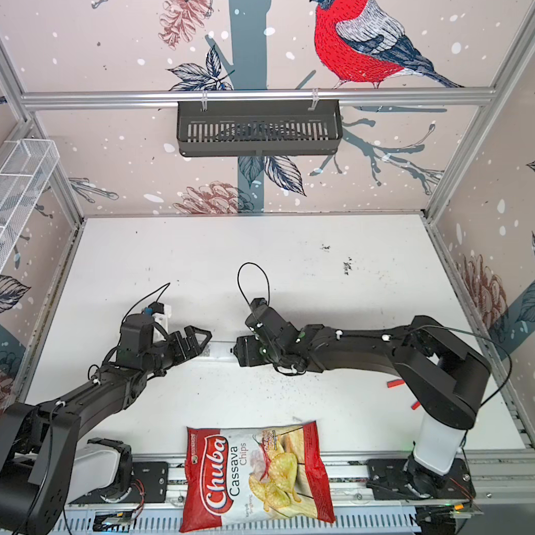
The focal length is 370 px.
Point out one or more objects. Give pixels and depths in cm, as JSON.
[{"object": "black hanging wire basket", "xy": [205, 131], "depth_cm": 97.0}, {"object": "red Chuba cassava chips bag", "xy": [239, 475], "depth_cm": 71.3}]
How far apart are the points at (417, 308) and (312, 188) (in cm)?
48.7
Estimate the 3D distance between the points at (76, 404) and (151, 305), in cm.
35.8
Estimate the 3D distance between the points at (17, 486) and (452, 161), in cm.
125.9
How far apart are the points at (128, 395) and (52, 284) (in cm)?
64.7
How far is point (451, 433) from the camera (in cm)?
53.7
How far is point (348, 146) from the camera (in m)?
1.09
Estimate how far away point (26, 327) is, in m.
1.02
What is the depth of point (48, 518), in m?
0.43
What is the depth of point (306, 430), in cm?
78.5
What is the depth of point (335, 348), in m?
0.61
